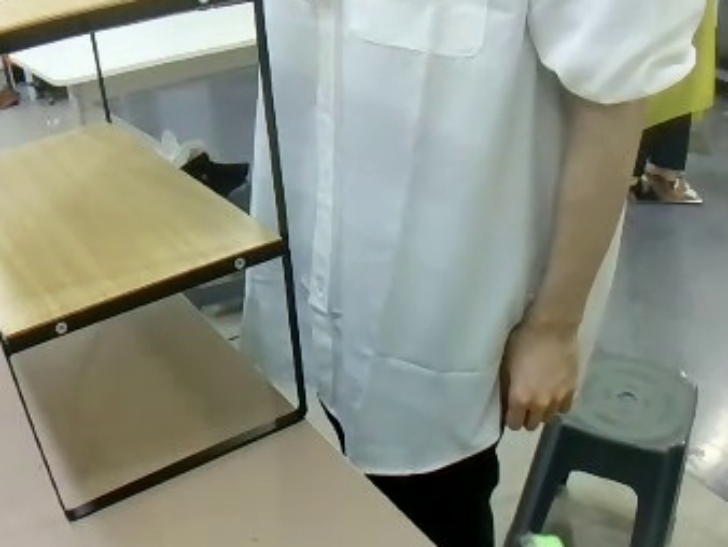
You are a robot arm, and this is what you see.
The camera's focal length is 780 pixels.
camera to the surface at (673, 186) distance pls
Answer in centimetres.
292.0 centimetres or so.
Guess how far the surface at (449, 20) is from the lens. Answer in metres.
0.603 metres from the camera.
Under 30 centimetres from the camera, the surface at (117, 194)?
No
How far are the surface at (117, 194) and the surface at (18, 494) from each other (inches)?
Straight line: 10.2 inches.
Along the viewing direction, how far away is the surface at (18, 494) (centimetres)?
That's 53.8 centimetres.
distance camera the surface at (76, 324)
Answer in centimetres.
The depth is 46.6 centimetres.
